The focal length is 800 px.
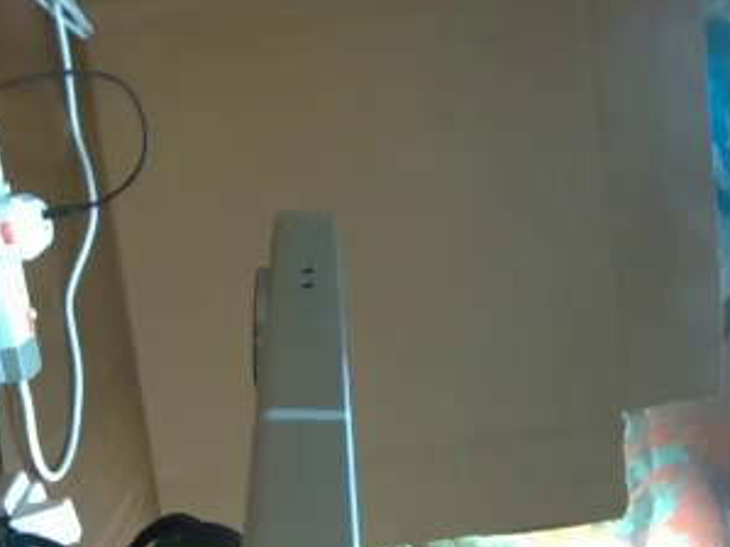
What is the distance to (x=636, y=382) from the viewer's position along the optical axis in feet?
3.601

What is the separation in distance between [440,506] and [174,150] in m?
0.601

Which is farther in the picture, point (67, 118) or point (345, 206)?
point (345, 206)

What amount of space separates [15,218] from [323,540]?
1.886 feet

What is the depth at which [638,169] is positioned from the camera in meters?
1.050

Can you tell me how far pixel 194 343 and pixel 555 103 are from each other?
558 millimetres

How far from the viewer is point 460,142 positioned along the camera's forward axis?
1.030m

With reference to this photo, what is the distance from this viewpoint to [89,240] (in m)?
0.853

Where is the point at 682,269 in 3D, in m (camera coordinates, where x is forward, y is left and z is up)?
(1.076, -0.413, 0.003)

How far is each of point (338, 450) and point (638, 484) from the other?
291.3 centimetres

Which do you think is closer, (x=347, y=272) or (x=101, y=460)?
(x=101, y=460)

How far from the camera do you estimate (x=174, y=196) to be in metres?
1.016

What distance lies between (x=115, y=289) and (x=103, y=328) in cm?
9.1

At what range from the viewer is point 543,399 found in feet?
3.571

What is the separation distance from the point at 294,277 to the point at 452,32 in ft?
3.134

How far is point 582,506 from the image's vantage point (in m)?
1.119

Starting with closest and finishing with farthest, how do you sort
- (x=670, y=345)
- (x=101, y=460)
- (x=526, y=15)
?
(x=101, y=460) → (x=526, y=15) → (x=670, y=345)

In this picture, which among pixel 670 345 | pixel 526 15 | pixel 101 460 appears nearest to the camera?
pixel 101 460

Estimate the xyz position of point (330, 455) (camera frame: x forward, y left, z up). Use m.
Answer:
(0.082, 0.004, -0.019)

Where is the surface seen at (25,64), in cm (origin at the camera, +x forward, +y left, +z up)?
(77.2, 33.8, 20.7)

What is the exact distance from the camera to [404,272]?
104.7cm

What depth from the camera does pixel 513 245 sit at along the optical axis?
3.455 ft

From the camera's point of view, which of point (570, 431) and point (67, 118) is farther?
point (570, 431)
